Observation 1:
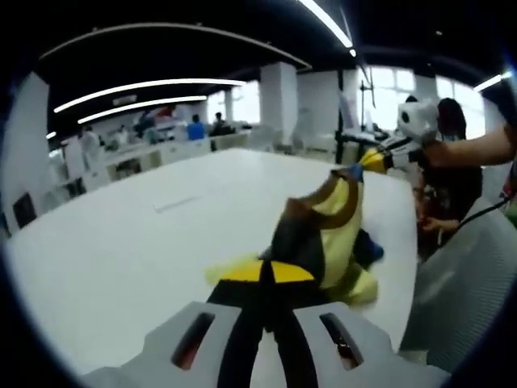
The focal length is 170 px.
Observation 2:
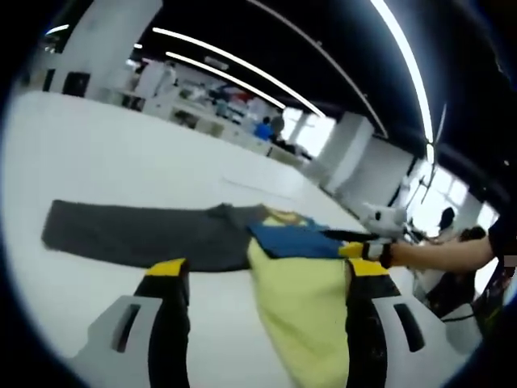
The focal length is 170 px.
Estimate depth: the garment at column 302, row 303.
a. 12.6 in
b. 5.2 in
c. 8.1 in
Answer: c
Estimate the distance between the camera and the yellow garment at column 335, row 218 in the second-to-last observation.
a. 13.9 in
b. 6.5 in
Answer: b
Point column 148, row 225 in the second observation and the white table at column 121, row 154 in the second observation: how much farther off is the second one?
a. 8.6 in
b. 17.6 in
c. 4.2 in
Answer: c
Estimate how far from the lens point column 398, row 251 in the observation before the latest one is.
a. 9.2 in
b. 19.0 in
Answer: a
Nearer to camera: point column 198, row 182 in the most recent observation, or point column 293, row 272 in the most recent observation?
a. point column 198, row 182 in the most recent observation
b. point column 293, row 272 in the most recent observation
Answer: b
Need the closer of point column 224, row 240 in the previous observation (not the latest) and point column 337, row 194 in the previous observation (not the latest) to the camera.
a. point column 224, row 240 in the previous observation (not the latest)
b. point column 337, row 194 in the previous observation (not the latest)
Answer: b
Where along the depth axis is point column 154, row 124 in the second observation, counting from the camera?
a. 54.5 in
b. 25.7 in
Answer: b
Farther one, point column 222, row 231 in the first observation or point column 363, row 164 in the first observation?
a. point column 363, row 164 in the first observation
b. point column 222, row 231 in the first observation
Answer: b
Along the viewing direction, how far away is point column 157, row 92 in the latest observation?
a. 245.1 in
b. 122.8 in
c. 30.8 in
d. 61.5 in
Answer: d
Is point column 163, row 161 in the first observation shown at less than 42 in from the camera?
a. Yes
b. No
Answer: b
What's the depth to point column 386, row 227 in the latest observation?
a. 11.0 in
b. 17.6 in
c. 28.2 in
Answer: a
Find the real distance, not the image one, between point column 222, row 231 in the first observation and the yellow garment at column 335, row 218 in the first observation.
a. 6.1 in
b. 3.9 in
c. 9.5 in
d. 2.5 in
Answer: c
